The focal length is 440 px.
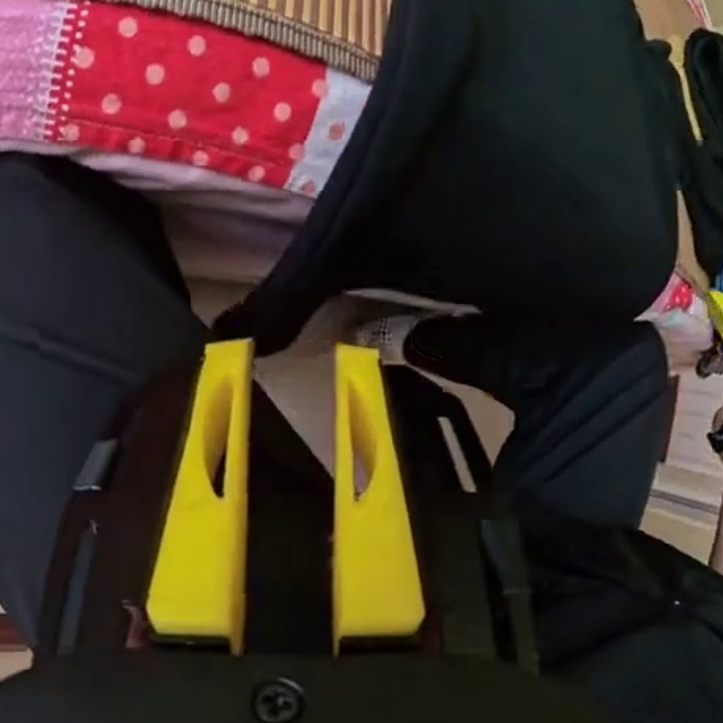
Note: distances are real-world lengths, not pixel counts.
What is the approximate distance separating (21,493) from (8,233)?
0.374 feet

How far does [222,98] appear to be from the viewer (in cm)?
19.0

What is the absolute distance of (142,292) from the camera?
0.194 metres

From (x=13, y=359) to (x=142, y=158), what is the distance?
12.2cm

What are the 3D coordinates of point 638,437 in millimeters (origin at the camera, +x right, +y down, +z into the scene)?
(421, 112, 604)

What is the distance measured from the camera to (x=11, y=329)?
0.144 meters

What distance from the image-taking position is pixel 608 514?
1.865ft

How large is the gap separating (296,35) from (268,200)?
0.102 m

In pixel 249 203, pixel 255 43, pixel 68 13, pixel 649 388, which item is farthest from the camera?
pixel 649 388

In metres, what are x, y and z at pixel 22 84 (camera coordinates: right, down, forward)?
(-0.148, -0.127, 0.138)

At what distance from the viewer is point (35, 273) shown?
0.155 m

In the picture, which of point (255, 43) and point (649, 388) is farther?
point (649, 388)

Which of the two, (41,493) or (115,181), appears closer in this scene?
(41,493)

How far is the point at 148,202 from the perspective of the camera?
0.254 metres

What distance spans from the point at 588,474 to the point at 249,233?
1.811 feet

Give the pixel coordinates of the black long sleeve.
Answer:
(512, 107)

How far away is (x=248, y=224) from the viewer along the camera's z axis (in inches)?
12.02

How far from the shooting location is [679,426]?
247.2 centimetres
